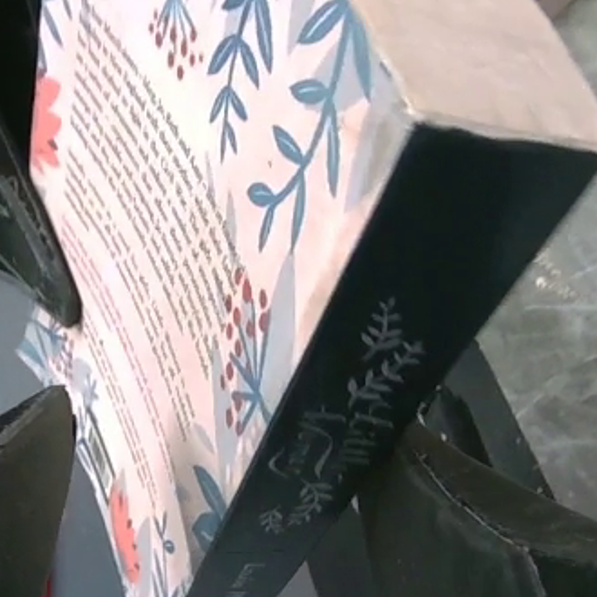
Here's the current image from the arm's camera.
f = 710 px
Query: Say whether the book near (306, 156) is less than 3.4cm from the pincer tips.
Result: No
